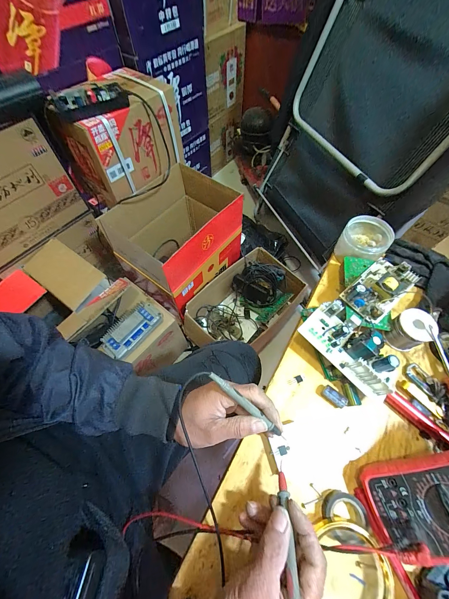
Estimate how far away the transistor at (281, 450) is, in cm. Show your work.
Edges: (272, 452), (289, 449)
Actual span ≈ 2.3 cm
Span in the image = √((289 − 272)² + (452 − 449)²) = 17 px
Focal length ≈ 240 px
Distance = focal length × actual span / span in the image = 240 × 2.3 / 17 = 32.5 cm
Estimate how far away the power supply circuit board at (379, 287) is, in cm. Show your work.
Edges: (355, 312), (405, 262)
Actual span ≈ 11.6 cm
Span in the image = √((405 − 355)² + (312 − 262)²) = 71 px
Distance = focal length × actual span / span in the image = 240 × 11.6 / 71 = 39.2 cm
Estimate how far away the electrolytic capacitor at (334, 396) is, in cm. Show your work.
Edges: (323, 387), (347, 406)
Actual span ≈ 4.4 cm
Span in the image = √((347 − 323)² + (406 − 387)²) = 31 px
Distance = focal length × actual span / span in the image = 240 × 4.4 / 31 = 34.1 cm
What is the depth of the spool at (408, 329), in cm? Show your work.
Edges: (385, 333), (438, 333)
Actual span ≈ 8.4 cm
Span in the image = 438 − 385 = 53 px
Distance = focal length × actual span / span in the image = 240 × 8.4 / 53 = 38.0 cm
